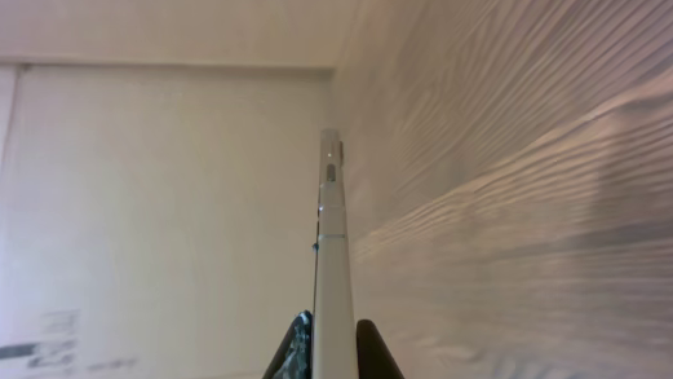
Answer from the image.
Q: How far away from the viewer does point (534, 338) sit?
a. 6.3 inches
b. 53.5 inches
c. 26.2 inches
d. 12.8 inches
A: d
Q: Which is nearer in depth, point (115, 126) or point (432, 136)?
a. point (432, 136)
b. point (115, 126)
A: a
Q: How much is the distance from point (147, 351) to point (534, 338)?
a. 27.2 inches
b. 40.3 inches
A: a
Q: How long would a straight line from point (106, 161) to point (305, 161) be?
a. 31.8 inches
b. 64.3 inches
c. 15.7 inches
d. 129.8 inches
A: c
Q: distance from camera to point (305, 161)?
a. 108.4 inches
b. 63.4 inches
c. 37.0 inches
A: c
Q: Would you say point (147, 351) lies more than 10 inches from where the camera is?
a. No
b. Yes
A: b
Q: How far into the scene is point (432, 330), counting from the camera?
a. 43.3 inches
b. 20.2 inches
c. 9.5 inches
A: b
